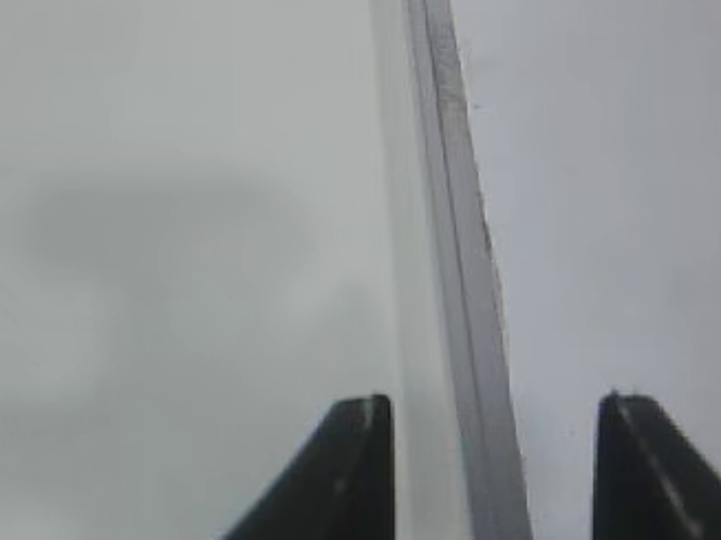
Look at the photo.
Along the optical axis, pixel (133, 241) is offset behind pixel (431, 428) by 2.3in.
Seen from the camera, pixel (448, 62) lies at a depth of 18.8in.
The camera is separated from pixel (651, 281) by 15.9in.
As the crow flies, pixel (572, 446) to pixel (651, 281) is 3.0in.
Between pixel (572, 446) and pixel (347, 212), the one that lies farther from the camera is pixel (347, 212).
Pixel (303, 400) appears at a camera distance of 15.6in.
